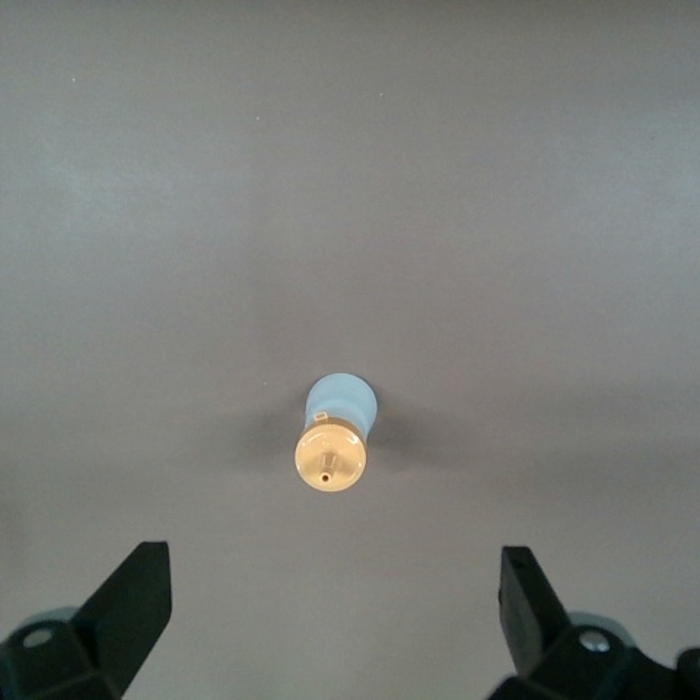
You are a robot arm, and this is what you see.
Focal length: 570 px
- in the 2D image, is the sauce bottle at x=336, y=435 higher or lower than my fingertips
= higher
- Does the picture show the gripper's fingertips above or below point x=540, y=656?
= above
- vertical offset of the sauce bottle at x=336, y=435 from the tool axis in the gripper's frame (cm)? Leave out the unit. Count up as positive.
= -3
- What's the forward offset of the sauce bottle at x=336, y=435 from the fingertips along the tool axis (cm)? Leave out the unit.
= 25
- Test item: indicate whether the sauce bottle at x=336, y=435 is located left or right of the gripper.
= left
